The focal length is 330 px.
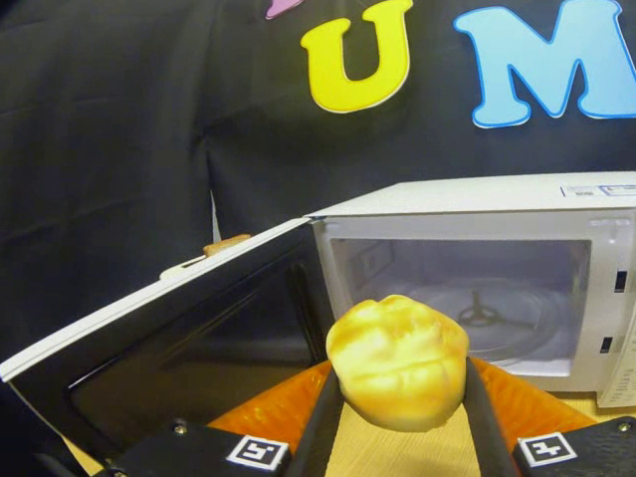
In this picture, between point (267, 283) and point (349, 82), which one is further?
point (349, 82)

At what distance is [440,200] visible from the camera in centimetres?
30.3

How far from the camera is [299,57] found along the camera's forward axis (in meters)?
0.73

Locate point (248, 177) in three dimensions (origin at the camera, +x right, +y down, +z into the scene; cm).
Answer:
(-21.1, -19.9, 93.1)

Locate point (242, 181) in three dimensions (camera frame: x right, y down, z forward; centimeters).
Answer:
(-23.3, -19.0, 95.3)

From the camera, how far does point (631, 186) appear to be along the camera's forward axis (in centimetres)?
21.1

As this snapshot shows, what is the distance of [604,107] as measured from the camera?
1.099ft

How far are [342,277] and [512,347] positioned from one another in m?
0.22

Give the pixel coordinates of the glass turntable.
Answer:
(491, 317)

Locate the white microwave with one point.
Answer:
[554,261]

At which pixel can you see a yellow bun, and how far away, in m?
(399, 361), 0.114 m

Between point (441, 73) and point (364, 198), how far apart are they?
0.36m

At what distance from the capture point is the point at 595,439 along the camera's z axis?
44 mm

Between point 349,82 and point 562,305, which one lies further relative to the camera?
point 349,82

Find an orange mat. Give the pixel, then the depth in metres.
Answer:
(530, 406), 0.078 metres

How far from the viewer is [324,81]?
70.0 cm

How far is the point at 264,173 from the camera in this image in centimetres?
89.1

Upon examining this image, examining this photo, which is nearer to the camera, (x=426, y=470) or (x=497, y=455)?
(x=497, y=455)

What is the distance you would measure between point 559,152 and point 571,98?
0.385 ft

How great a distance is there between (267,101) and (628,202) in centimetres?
86.2

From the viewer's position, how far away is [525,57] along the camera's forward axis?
400 mm
